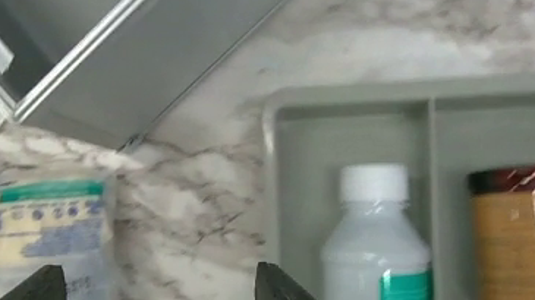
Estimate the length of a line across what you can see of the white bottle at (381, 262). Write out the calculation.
True span ~ 4.3 cm
Endpoints: (323, 262), (428, 262)
Span in the image = 428 - 323 = 105 px
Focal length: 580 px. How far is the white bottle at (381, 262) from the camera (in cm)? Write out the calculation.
Distance = focal length * true span / span in the image = 580 * 4.3 / 105 = 23.8 cm
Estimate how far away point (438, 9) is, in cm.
27.3
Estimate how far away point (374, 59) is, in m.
0.279
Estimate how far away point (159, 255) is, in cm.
30.2
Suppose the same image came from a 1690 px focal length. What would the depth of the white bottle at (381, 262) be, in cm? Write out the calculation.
Distance = focal length * true span / span in the image = 1690 * 4.3 / 105 = 69.2 cm
